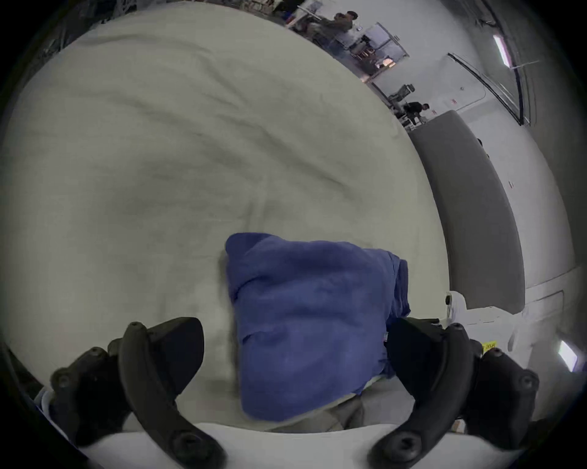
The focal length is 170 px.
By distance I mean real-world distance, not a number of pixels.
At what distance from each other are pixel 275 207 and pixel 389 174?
379 millimetres

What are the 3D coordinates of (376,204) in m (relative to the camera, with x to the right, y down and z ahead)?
(0.157, -0.059, 0.305)

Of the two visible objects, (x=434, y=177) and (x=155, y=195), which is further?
(x=434, y=177)

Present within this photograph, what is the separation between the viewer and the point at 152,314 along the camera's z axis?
0.095 m

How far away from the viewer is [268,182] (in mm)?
183

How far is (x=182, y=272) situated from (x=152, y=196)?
71 mm

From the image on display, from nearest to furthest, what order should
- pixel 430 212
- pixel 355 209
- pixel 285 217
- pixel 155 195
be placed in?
pixel 155 195
pixel 285 217
pixel 355 209
pixel 430 212

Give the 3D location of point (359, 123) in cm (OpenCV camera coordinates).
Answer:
(18.5, -31.2, 40.0)

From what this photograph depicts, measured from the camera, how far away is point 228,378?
0.363ft

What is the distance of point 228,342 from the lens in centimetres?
12.4

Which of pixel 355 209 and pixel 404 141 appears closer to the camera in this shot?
pixel 355 209

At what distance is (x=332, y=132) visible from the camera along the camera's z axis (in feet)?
0.946

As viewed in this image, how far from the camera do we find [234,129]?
17.3 centimetres

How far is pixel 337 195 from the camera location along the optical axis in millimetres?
241

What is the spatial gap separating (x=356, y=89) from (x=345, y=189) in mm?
697

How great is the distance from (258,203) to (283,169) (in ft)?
0.207

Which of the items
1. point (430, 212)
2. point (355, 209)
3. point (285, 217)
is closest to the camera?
point (285, 217)

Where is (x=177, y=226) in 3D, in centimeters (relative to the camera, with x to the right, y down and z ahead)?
(-9.6, -0.7, 12.3)

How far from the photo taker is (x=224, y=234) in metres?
0.146

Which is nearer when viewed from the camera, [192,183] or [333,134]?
[192,183]

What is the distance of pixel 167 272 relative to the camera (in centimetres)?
11.1

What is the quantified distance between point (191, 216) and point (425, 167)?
4.598 ft

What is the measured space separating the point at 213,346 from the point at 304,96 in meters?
0.418
